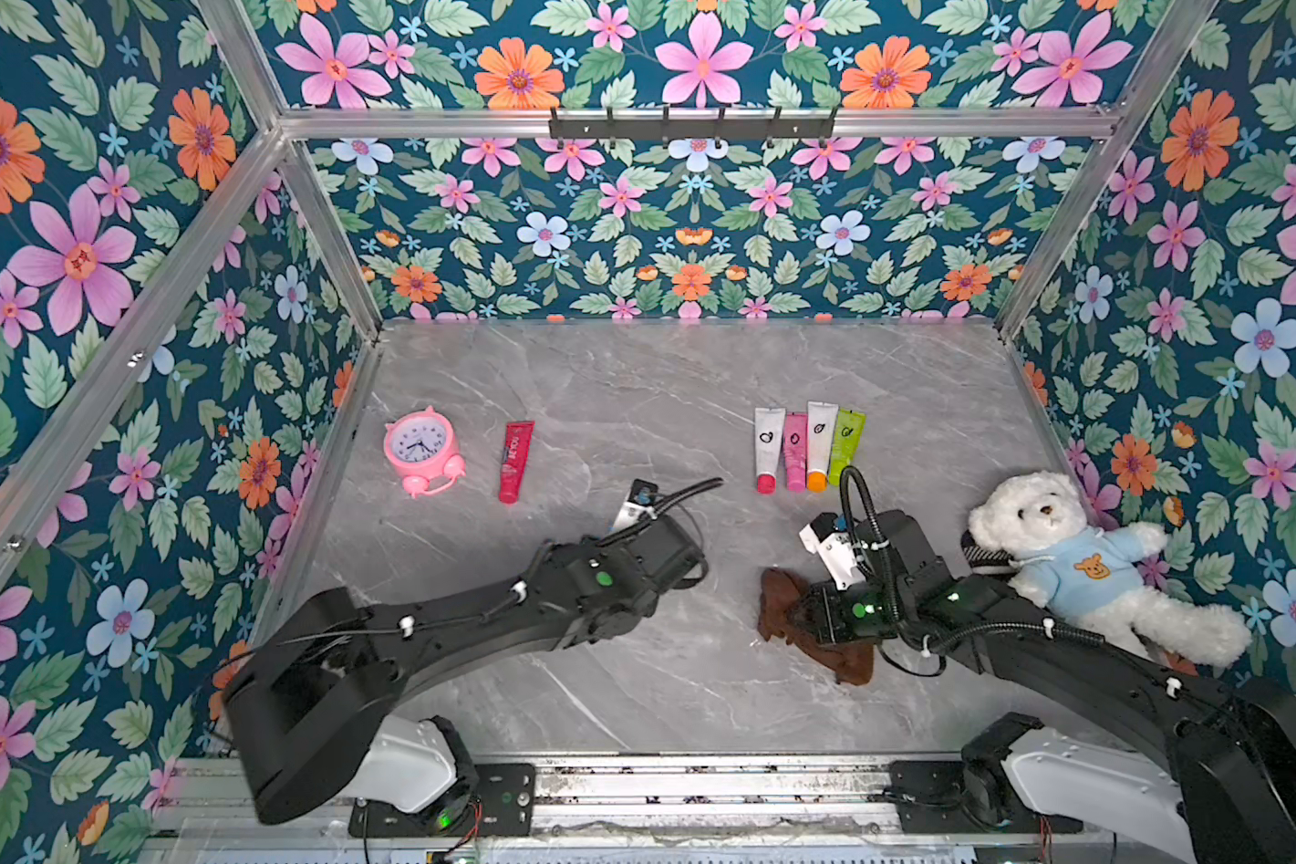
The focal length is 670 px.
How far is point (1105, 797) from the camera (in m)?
0.536
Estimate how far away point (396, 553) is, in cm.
95.2
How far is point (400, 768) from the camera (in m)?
0.556
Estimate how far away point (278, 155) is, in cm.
93.8
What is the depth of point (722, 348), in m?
1.200
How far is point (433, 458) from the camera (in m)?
1.011
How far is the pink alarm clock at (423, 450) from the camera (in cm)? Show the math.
True size ≈ 10.7 cm
Endpoints: (390, 467), (456, 434)
Size in the image = √((456 − 390)² + (467 − 434)²) = 74 px
Depth = focal length × true size ÷ size in the image = 670 × 10.7 ÷ 74 = 96.9 cm
